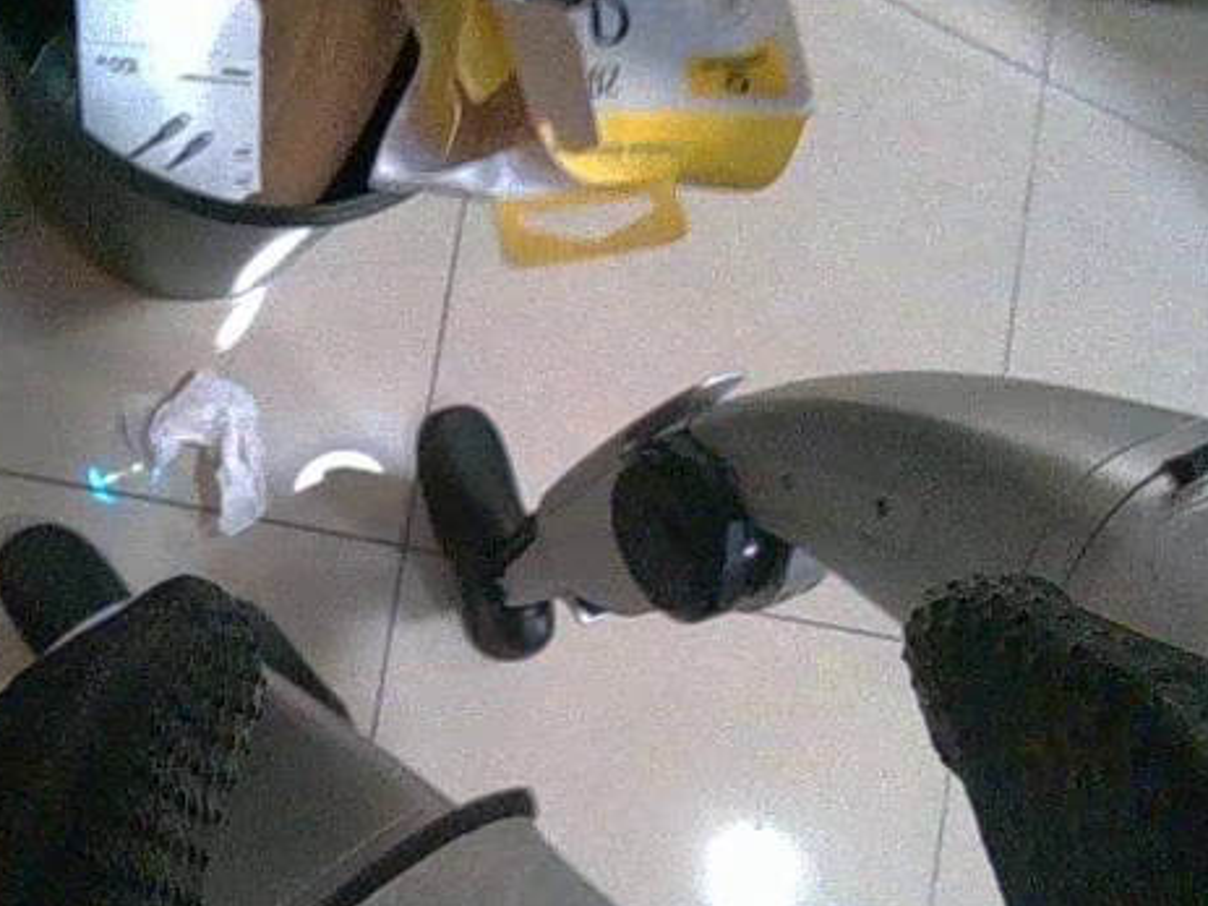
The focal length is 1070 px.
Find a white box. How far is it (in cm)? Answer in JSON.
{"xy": [170, 84], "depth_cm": 51.7}
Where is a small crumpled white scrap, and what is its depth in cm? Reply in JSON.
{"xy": [207, 429], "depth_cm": 64.1}
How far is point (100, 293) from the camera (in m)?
0.616
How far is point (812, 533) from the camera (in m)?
0.360
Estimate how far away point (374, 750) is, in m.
0.225
